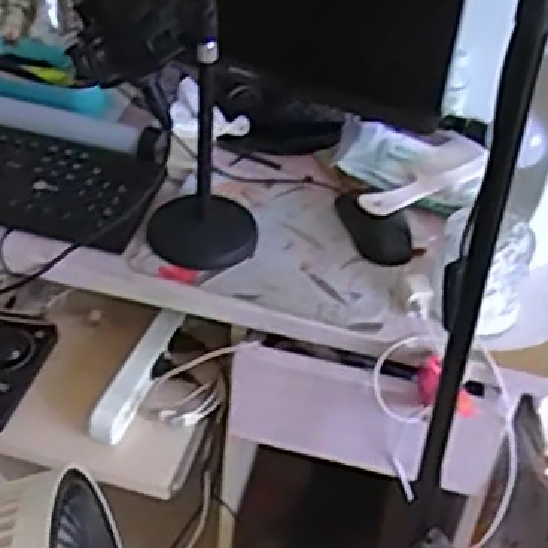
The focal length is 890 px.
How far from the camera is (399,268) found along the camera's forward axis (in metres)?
0.91

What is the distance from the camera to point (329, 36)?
1.08 metres

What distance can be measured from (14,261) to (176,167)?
22.6cm

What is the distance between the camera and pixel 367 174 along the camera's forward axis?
0.99 meters

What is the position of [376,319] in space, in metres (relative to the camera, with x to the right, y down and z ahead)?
(0.097, 0.043, 0.854)

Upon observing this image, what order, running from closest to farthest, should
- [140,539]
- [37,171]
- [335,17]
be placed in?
[37,171], [335,17], [140,539]

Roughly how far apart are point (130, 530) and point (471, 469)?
0.50 meters

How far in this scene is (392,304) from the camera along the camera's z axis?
0.87m

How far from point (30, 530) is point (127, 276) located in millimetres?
395

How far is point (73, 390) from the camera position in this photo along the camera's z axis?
1.01 meters

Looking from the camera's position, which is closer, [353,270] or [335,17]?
[353,270]

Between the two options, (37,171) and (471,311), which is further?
(37,171)

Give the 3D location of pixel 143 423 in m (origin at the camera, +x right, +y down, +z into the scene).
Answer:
(-0.132, 0.150, 0.905)

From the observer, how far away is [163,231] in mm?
930

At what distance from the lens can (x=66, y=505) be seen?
1.922 ft

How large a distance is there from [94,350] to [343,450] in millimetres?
305

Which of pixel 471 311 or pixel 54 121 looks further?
pixel 54 121

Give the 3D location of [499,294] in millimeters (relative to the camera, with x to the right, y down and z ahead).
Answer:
(209, 18, 834)

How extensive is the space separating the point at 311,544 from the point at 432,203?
19.22 inches

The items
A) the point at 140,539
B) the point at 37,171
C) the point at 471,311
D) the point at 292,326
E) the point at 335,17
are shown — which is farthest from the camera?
the point at 140,539

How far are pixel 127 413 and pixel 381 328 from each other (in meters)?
0.26

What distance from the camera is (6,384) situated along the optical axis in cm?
90.4

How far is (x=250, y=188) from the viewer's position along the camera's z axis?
1.01 m
